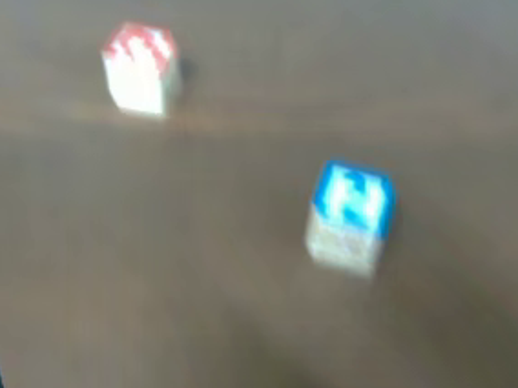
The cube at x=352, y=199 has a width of 33 millimetres.
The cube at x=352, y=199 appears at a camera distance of 253 millimetres.
